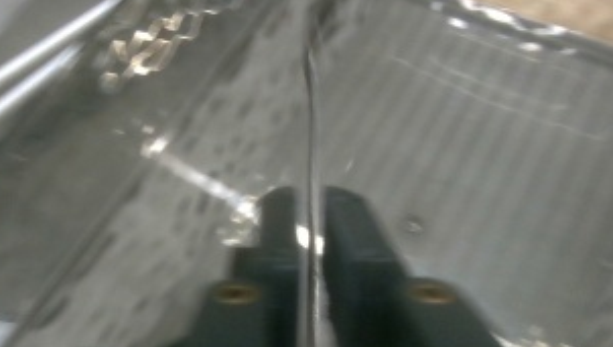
### The spot at pixel column 124, row 327: less than 0.2 m from camera?
a: Yes
b: No
a: Yes

### What's the distance to the spot at pixel column 435, row 301 from the camera position?
a: 0.032 m
b: 0.069 m
c: 0.015 m
b: 0.069 m

### Order the spot at pixel column 348, row 49 and the spot at pixel column 545, row 185 by distance to the camera: which is closest?
a: the spot at pixel column 348, row 49
b: the spot at pixel column 545, row 185
b: the spot at pixel column 545, row 185

### How far away does the spot at pixel column 549, row 205 sit from the point where this was shot?
a: 0.082 m
b: 0.303 m
c: 0.196 m
d: 0.127 m
c: 0.196 m

